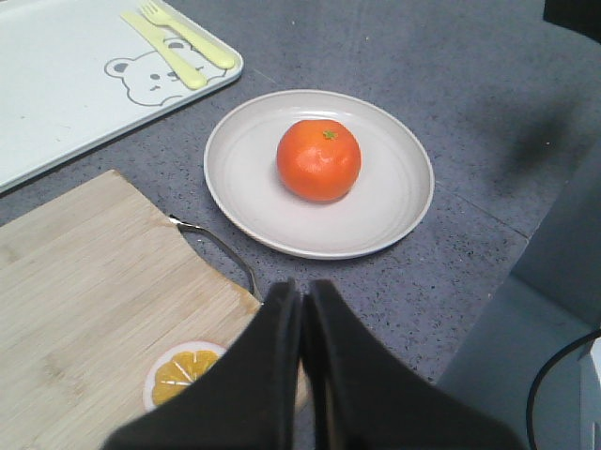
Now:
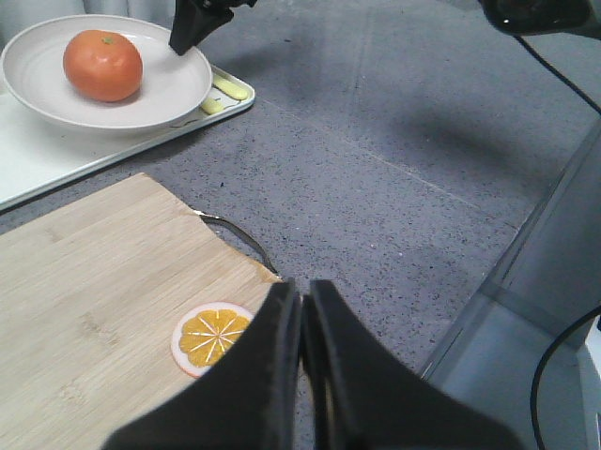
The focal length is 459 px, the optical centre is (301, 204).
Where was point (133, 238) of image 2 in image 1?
[102, 257]
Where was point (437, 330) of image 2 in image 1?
[436, 365]
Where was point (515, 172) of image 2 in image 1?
[529, 165]
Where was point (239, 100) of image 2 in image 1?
[225, 70]
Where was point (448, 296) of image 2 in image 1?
[450, 324]
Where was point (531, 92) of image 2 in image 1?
[552, 60]
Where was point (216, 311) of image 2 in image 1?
[194, 353]
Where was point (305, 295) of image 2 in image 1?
on the gripper
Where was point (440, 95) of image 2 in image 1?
[452, 63]
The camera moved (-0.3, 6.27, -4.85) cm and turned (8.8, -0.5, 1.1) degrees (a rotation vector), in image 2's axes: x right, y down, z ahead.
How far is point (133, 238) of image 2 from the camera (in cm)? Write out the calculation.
Match in image 1: (102, 257)
Lens distortion: small
Without the rotation = (102, 257) rotated by (-8.8, 0.5, -1.1) degrees = (102, 334)
Shift in y = 334 − 238 = 96 px
Pixels from centre = 334 − 204 = 130 px
Depth = (focal length × move down − pixels from centre × move ahead) / shift = (459 × 6.27 − 130 × (-4.85)) / 96 = (2877.93 − (-630.5)) / 96 = 3508.43 / 96 = 36.5 cm
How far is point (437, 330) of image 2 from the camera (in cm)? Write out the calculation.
Match in image 1: (436, 365)
Lens distortion: small
Without the rotation = (436, 365) rotated by (-8.8, 0.5, -1.1) degrees = (454, 447)
Shift in y = 447 − 330 = 117 px
Pixels from centre = 447 − 204 = 243 px
Depth = (focal length × move down − pixels from centre × move ahead) / shift = (459 × 6.27 − 243 × (-4.85)) / 117 = (2877.93 − (-1178.55)) / 117 = 4056.48 / 117 = 34.7 cm
